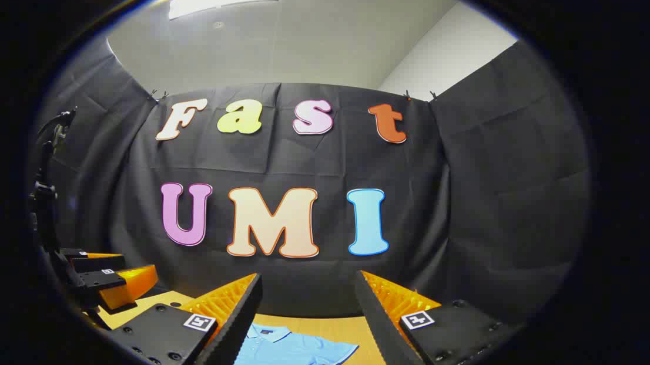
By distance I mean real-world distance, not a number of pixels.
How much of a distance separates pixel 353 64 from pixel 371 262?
2603mm

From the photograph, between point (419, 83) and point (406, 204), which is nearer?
point (406, 204)

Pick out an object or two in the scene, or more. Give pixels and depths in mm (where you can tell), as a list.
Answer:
- table [345, 330]: 483 mm
- clamp [46, 198]

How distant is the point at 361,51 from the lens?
1843 mm

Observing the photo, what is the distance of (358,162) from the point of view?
0.837 meters

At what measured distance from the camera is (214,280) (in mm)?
567

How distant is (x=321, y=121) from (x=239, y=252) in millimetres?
781

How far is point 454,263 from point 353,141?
859 millimetres

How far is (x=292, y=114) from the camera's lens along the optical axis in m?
0.903

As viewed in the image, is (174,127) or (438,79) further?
(438,79)

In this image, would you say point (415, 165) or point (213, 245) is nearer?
point (213, 245)

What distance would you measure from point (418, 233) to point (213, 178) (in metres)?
0.932

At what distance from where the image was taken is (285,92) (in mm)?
966

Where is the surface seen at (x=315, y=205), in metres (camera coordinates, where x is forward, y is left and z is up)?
(0.732, 0.035, -0.103)

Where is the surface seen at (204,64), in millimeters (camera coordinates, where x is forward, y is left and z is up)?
(1608, 1549, 1843)

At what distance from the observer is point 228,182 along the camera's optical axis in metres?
0.695

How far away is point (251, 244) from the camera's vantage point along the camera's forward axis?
2.081ft

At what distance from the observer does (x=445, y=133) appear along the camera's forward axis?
99.5cm
